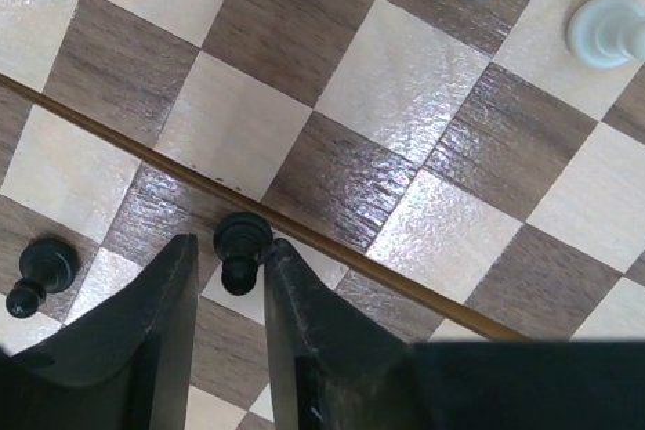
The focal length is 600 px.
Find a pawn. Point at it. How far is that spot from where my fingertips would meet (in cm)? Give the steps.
Where the fingertips would meet: pixel (226, 246), depth ≈ 14.9 cm
Pawn: pixel (242, 235), depth ≈ 15.1 cm
Forward = object depth - fingertip depth = 15.1 - 14.9 = 0.2 cm
Right of the fingertips ≈ 0.4 cm
Down from the fingertips ≈ -0.2 cm
Total distance = sqrt(forward^2 + right^2 + down^2) = sqrt(0.2^2 + 0.4^2 + (-0.2)^2) = 0.5 cm
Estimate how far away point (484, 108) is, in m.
0.142
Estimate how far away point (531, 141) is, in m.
0.144
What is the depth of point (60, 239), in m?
0.164
